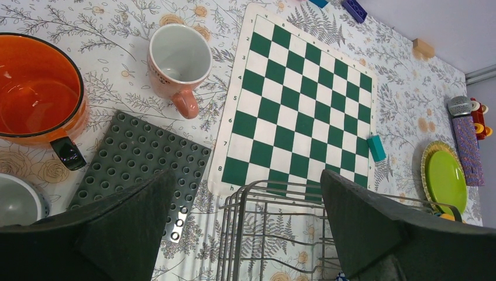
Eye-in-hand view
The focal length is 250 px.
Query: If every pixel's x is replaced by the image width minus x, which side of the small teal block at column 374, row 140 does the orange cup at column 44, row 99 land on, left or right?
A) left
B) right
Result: B
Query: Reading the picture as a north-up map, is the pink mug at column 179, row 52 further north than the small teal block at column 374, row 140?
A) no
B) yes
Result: B
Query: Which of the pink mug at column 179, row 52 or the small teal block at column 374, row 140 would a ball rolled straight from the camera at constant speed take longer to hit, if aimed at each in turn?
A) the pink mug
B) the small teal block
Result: B
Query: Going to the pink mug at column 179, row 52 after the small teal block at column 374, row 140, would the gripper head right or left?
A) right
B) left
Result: B
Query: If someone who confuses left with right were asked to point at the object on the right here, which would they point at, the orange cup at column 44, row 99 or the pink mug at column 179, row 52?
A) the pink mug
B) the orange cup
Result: B
